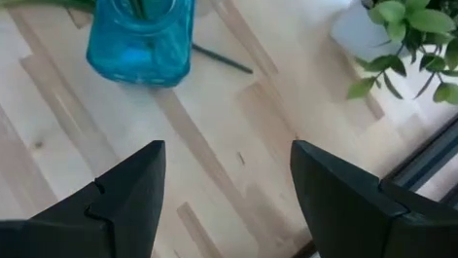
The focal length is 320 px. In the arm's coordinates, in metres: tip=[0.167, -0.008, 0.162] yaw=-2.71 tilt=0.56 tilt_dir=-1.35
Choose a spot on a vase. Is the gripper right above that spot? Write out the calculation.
Vase: at (140, 47)
Where the gripper would land: (192, 159)
Error right in the picture ≈ -0.042 m
Error up in the picture ≈ 0.069 m
Picture right, in the arm's axes = (cos(yaw), sin(yaw)) = (cos(-2.71), sin(-2.71)) = (-0.908, -0.418)
Picture up, in the arm's axes = (-sin(yaw), cos(yaw)) = (0.418, -0.908)
Move = error right · picture right + error up · picture up = -0.042 · (-0.908, -0.418) + 0.069 · (0.418, -0.908) = (0.067, -0.045) m
New position = tip + move = (0.167, -0.008) + (0.067, -0.045) = (0.234, -0.053) m
Length of the move = √(0.067² + (-0.045)²) = 0.081 m
Lined up (within 0.02 m)? 0.081 ≥ 0.02, so no
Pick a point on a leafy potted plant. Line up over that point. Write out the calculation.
Leafy potted plant: at (440, 1)
Where the gripper would land: (192, 159)
Error right in the picture ≈ 0.173 m
Error up in the picture ≈ 0.113 m
Picture right, in the arm's axes = (cos(yaw), sin(yaw)) = (cos(-2.71), sin(-2.71)) = (-0.908, -0.418)
Picture up, in the arm's axes = (-sin(yaw), cos(yaw)) = (0.418, -0.908)
Move = error right · picture right + error up · picture up = 0.173 · (-0.908, -0.418) + 0.113 · (0.418, -0.908) = (-0.110, -0.175) m
New position = tip + move = (0.167, -0.008) + (-0.110, -0.175) = (0.057, -0.183) m
Length of the move = √((-0.110)² + (-0.175)²) = 0.207 m
Lined up before moving (within 0.02 m)? 0.207 ≥ 0.02, so no
